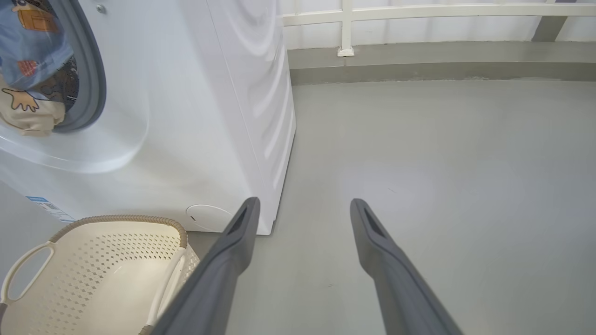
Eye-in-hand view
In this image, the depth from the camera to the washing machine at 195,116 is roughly 26.8 cm.
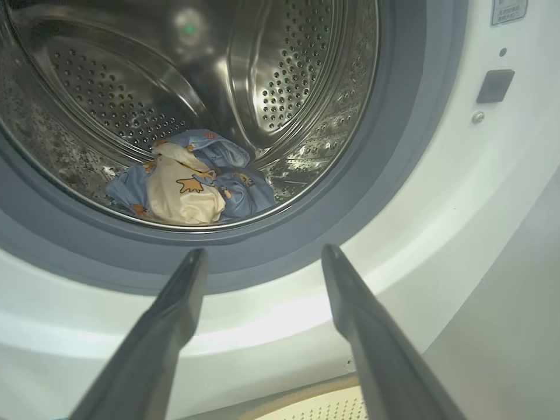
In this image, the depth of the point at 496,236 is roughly 27.6 cm.
